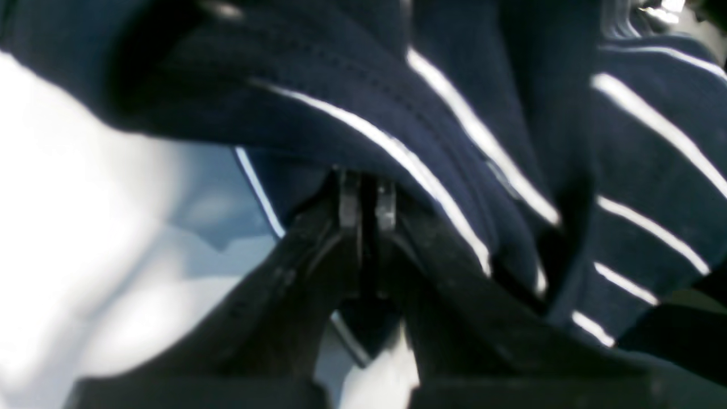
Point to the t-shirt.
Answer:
(511, 142)

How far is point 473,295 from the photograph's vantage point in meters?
0.061

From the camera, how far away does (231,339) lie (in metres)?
0.052
